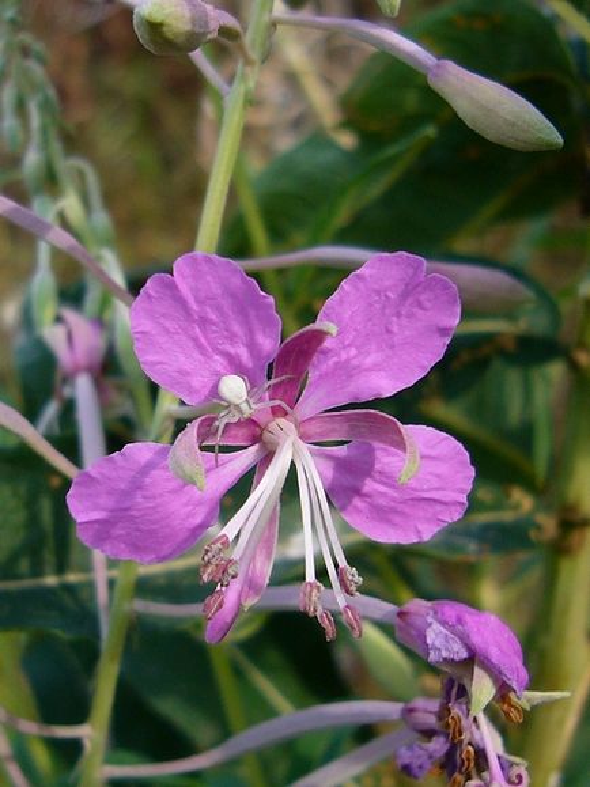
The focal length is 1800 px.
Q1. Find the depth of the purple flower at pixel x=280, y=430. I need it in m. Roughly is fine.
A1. 0.13 m or so.

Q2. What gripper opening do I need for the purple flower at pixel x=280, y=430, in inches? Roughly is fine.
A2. Maybe 1 in.

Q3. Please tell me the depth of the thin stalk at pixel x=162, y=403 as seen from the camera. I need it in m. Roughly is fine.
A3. 0.13 m from the camera.

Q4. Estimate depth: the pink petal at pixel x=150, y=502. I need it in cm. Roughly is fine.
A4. 12 cm.

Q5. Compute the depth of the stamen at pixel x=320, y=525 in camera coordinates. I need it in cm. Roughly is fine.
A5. About 13 cm from the camera.

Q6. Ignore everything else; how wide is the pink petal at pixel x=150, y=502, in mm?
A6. Somewhere near 8 mm.

